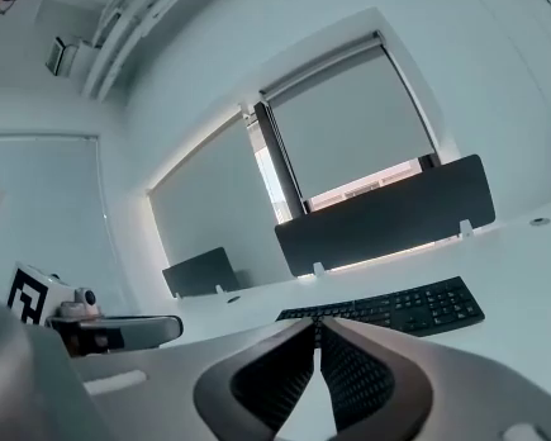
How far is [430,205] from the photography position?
18.80 inches

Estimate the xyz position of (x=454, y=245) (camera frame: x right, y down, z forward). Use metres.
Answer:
(0.536, 0.076, 0.418)

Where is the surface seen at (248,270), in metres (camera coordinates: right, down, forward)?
(-0.165, 0.298, 1.149)

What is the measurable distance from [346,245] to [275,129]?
2.510ft

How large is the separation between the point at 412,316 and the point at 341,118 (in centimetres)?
89.4

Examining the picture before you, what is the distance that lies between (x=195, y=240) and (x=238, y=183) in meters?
0.570

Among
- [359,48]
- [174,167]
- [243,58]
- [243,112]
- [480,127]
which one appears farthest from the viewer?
[174,167]

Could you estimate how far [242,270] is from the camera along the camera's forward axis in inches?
46.26

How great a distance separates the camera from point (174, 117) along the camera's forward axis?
1.164 m

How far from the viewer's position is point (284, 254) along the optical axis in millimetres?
788

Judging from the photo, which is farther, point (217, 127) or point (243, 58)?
point (217, 127)

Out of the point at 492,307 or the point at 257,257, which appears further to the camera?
the point at 257,257

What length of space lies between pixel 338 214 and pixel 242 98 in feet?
2.876

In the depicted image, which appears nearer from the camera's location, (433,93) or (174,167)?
(433,93)

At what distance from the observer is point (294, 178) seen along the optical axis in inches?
39.99

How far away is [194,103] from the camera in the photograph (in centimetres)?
105.1

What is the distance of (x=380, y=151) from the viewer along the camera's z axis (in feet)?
2.509

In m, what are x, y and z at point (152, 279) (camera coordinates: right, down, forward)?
(-1.057, 0.481, 1.525)

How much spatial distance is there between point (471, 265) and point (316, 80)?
1060mm

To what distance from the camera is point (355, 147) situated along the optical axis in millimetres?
822

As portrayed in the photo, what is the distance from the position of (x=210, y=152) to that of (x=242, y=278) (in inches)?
31.91

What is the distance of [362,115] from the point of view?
2.555 ft

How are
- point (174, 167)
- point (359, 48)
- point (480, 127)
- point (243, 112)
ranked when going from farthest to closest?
1. point (174, 167)
2. point (243, 112)
3. point (359, 48)
4. point (480, 127)
